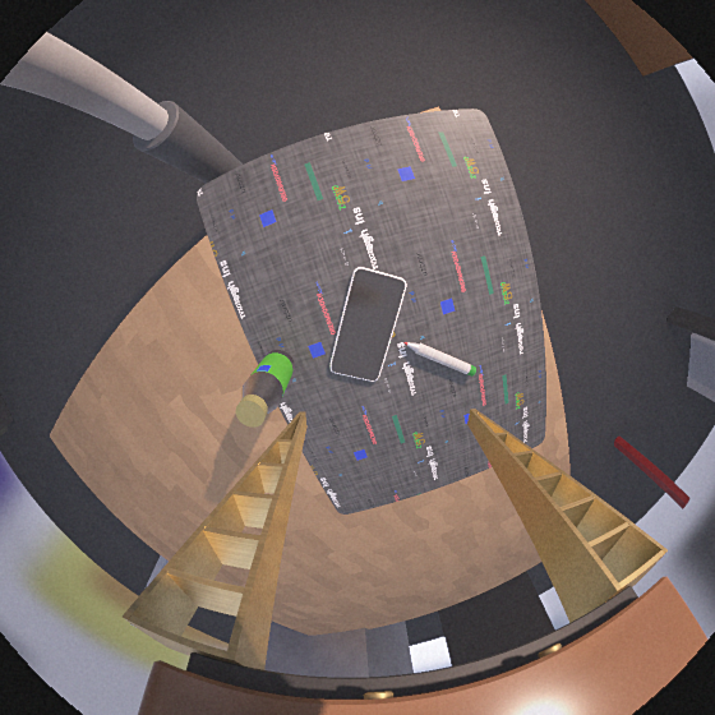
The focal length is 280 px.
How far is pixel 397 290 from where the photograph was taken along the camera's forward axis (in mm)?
351

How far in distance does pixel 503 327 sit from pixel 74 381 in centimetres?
190.1

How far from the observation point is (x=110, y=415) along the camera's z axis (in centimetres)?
39.9

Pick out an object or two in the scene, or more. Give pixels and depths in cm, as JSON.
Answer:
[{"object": "bottle", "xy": [264, 388], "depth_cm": 27.5}, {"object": "marker", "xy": [442, 358], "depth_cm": 37.6}, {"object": "phone", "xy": [367, 323], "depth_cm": 36.3}]

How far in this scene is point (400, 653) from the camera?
0.77m

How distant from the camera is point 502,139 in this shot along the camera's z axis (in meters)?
0.76

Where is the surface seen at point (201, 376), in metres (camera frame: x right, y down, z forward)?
(-0.240, 0.028, 0.383)

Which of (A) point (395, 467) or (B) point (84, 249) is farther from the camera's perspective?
(B) point (84, 249)

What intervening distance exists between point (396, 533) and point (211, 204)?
683mm

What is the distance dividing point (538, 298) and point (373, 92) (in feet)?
3.16

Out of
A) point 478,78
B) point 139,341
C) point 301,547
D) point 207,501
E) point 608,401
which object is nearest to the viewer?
point 139,341

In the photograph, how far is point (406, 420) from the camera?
423 millimetres

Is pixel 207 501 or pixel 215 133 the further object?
pixel 215 133

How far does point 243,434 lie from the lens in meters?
0.42

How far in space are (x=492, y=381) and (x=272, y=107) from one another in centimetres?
112.1

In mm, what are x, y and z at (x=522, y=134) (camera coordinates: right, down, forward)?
(681, -918, 750)

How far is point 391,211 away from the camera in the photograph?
32.5 cm

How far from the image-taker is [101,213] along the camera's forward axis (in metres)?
0.75
